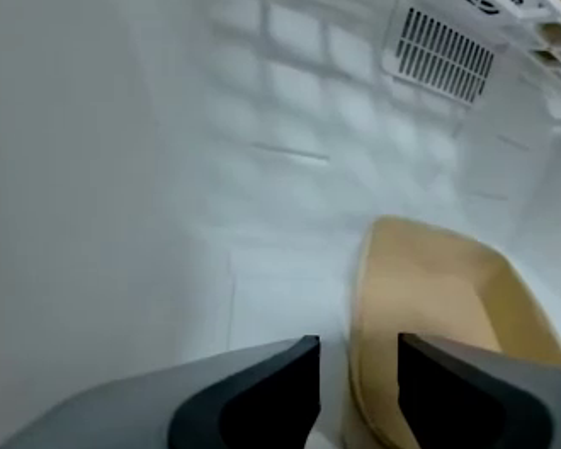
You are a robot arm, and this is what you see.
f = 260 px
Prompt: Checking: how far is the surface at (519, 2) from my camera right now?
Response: 2.6 in from the camera.

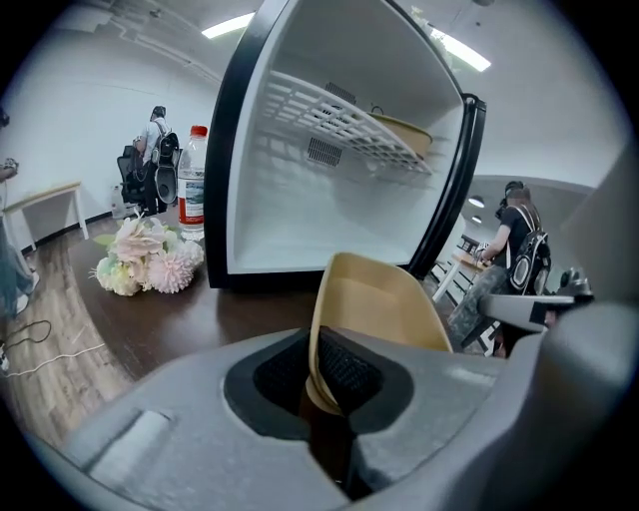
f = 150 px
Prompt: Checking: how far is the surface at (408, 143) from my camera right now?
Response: 8.3 in from the camera.

